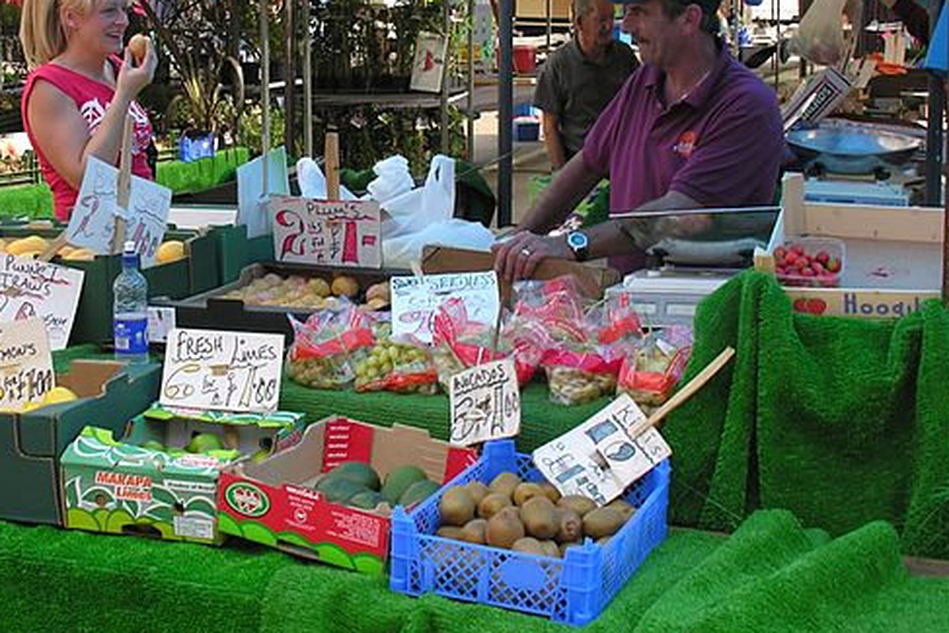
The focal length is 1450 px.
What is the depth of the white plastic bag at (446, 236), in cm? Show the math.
Opposite edges: (382, 258), (496, 236)
Real size ≈ 31.6 cm
Apparent size = √((496 - 382)² + (258 - 236)²) = 116 px
Depth = focal length · real size / apparent size = 1450 · 31.6 / 116 = 395.0 cm
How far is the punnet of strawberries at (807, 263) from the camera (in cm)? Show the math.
Opposite edges: (772, 260), (843, 260)
Real size ≈ 14.2 cm
Apparent size = 843 - 772 = 71 px
Depth = focal length · real size / apparent size = 1450 · 14.2 / 71 = 290.0 cm
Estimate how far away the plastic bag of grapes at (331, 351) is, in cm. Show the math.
Opposite edges: (290, 346), (373, 346)
Real size ≈ 17.1 cm
Apparent size = 373 - 290 = 83 px
Depth = focal length · real size / apparent size = 1450 · 17.1 / 83 = 298.7 cm
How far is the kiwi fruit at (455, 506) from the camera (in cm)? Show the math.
Opposite edges: (457, 486), (457, 526)
Real size ≈ 6.4 cm
Apparent size = 526 - 486 = 40 px
Depth = focal length · real size / apparent size = 1450 · 6.4 / 40 = 232.0 cm
